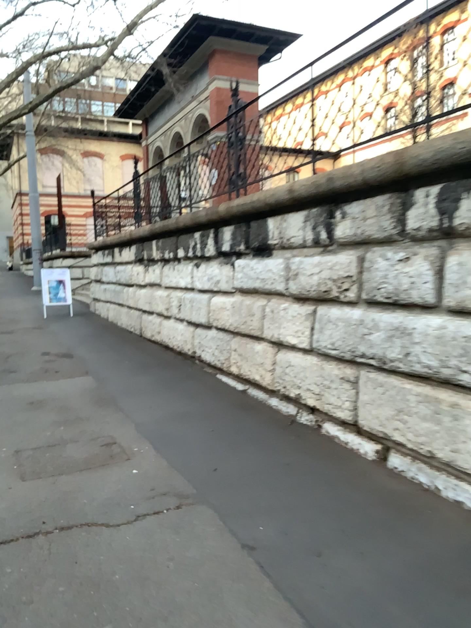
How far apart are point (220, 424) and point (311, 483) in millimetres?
1366

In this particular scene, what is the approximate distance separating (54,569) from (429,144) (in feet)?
10.0

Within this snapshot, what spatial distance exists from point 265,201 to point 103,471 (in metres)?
2.78

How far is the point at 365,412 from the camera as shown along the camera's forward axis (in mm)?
3803

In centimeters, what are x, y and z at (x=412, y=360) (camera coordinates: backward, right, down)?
(-337, 114, 34)

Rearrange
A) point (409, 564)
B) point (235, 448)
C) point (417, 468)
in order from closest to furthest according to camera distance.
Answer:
point (409, 564), point (417, 468), point (235, 448)

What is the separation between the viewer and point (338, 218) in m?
4.21

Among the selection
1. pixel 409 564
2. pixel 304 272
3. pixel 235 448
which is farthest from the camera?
pixel 304 272

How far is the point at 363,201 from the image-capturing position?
3955mm

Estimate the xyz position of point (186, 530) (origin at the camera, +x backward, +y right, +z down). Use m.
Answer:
(-2.71, -0.25, 1.15)

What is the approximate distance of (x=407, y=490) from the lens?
3.16 meters

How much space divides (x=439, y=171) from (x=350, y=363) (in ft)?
4.92

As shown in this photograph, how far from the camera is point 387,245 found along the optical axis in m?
3.69

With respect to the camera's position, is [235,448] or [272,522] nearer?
[272,522]

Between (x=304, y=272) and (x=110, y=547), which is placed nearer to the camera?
(x=110, y=547)

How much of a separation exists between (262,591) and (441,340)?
5.78ft

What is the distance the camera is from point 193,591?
7.36ft

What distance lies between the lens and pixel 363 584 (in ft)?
7.50

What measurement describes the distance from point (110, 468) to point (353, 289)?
2181 millimetres

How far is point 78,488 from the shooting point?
319 cm

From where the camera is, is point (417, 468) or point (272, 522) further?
point (417, 468)

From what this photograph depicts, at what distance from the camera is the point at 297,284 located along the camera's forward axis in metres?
4.68

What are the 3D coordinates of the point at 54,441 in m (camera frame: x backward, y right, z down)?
(-4.04, -1.39, 1.04)
